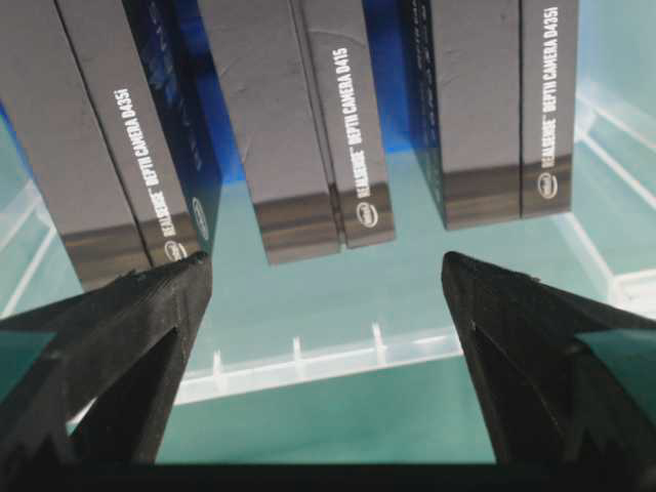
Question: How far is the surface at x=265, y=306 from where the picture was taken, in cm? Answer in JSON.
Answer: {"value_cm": 30.1}

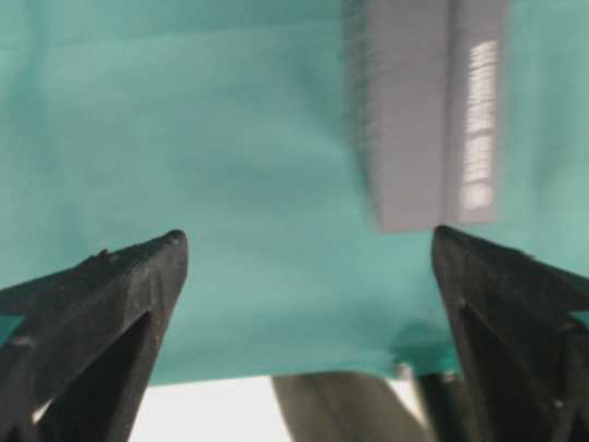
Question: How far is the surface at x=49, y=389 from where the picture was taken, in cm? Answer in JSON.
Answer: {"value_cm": 10.6}

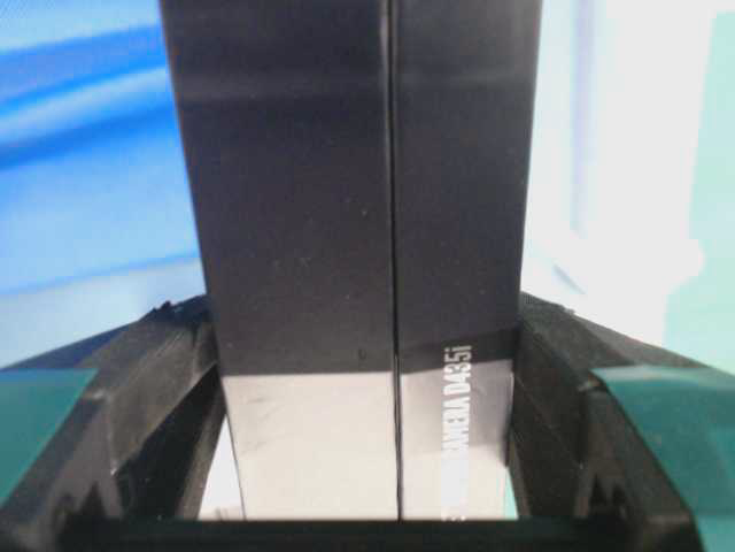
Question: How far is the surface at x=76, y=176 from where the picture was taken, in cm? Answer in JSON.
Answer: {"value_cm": 31.0}

